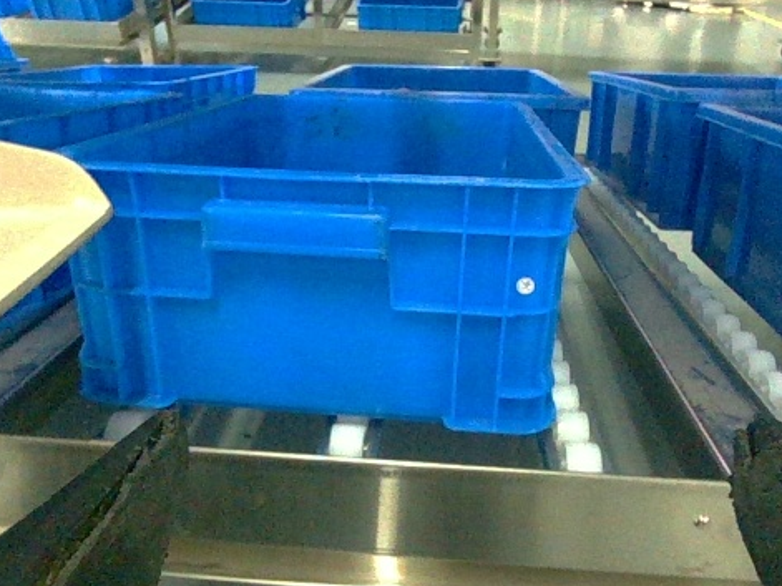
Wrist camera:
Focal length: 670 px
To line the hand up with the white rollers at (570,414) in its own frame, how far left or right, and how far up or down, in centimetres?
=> 10.6 cm right and 22.8 cm down.
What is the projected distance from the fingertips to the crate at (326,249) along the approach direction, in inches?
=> 9.8 in.
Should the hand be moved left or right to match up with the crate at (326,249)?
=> Left.
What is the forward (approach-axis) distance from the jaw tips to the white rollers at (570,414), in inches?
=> 10.7 in.
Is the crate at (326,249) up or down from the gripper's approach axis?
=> Down.
